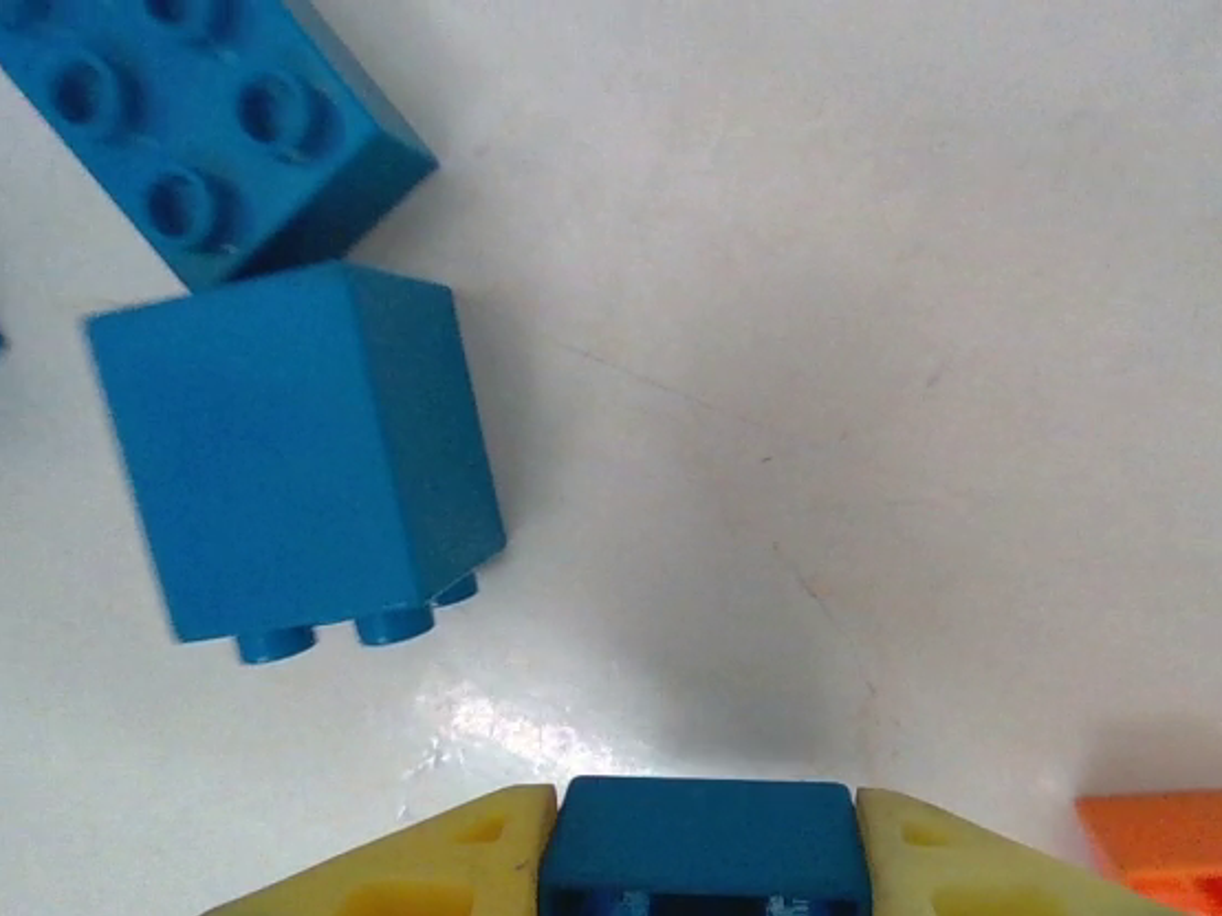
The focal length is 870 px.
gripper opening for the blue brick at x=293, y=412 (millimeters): 41
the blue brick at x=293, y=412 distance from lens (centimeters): 9.3
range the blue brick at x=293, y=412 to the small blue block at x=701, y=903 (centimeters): 6.6
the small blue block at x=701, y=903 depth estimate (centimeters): 7.8
